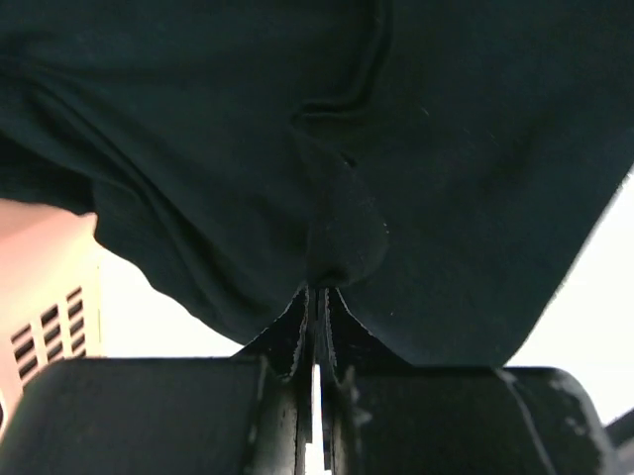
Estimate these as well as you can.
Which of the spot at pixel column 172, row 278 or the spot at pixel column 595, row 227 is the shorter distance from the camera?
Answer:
spot at pixel column 595, row 227
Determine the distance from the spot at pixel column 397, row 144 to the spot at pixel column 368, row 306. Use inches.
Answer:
3.2
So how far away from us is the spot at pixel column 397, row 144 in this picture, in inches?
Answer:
6.9
